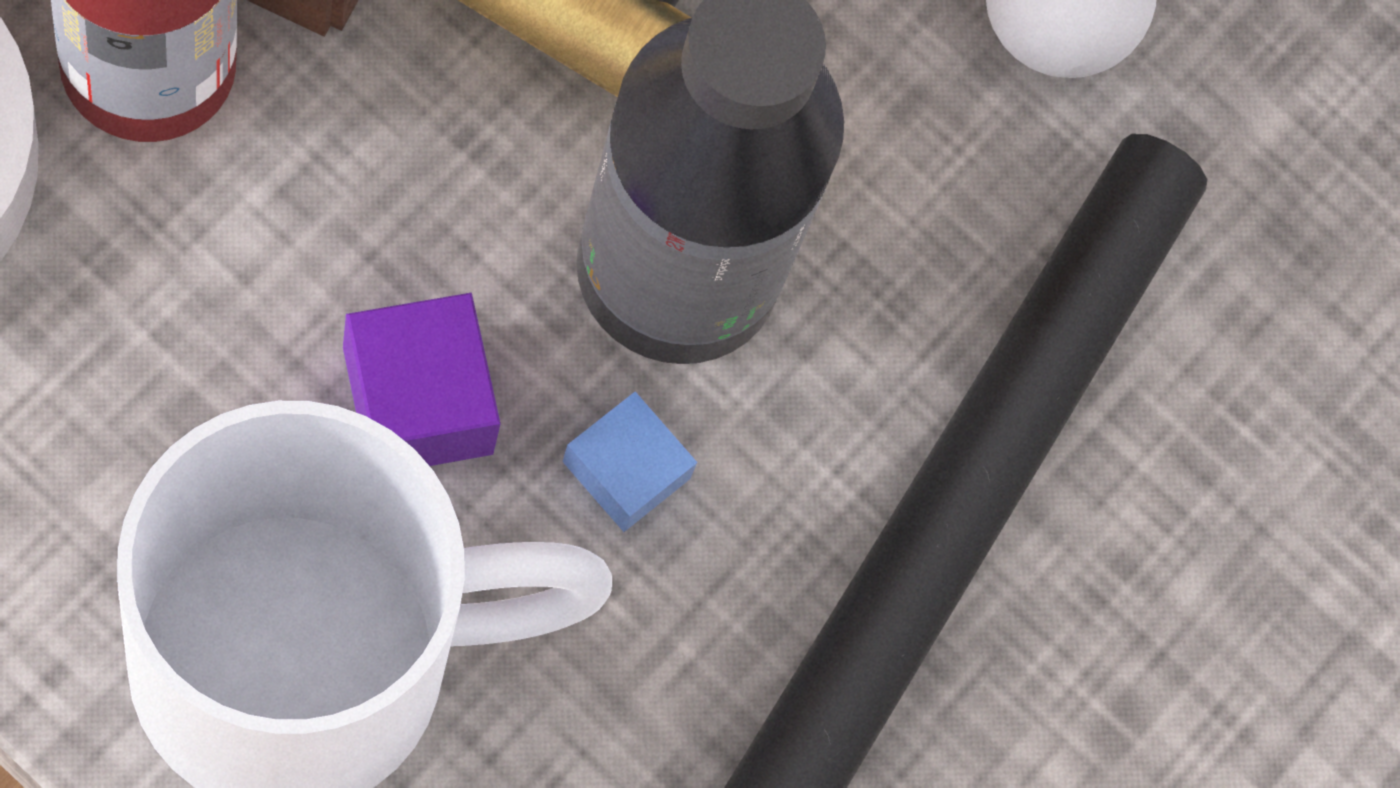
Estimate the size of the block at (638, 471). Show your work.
Physical size ≈ 2.5 cm
Endpoints: (596, 423), (663, 500)
Apparent size = √((663 - 596)² + (500 - 423)²) = 102 px
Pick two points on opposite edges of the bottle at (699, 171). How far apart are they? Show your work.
Physical size ≈ 5.1 cm
Endpoints: (604, 146), (818, 203)
Apparent size = √((818 - 604)² + (203 - 146)²) = 221 px
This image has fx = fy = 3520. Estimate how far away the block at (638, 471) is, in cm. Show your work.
Distance from the camera = focal length × physical size / apparent size = 3520 × 2.5 / 102 = 86.3 cm
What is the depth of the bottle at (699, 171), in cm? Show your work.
Distance from the camera = focal length × physical size / apparent size = 3520 × 5.1 / 221 = 81.2 cm
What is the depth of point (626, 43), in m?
0.88
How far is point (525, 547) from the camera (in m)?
0.78
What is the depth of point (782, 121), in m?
0.77
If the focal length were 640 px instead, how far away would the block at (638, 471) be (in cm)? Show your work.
Distance from the camera = focal length × physical size / apparent size = 640 × 2.5 / 102 = 15.7 cm
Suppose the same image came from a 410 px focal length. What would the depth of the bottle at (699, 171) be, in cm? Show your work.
Distance from the camera = focal length × physical size / apparent size = 410 × 5.1 / 221 = 9.5 cm
